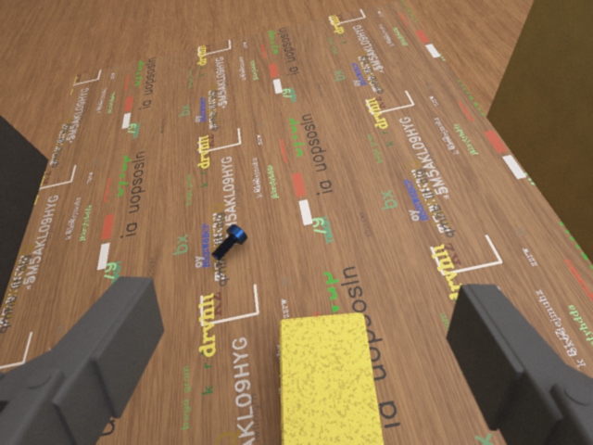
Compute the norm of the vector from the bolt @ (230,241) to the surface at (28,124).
Around 191.5 cm.
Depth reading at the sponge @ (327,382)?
Around 25.0 cm.
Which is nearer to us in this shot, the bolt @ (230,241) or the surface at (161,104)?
The bolt @ (230,241).
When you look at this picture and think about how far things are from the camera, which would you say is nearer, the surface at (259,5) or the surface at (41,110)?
The surface at (41,110).
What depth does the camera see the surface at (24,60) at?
Around 206.3 cm.
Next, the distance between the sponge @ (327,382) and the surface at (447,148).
Around 29.3 cm.
